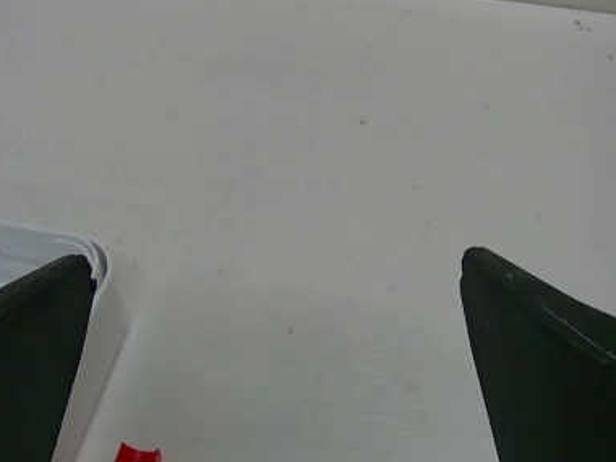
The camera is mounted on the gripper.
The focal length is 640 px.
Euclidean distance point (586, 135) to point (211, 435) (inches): 11.4
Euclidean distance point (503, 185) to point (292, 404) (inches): 7.1
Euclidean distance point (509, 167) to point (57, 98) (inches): 11.2
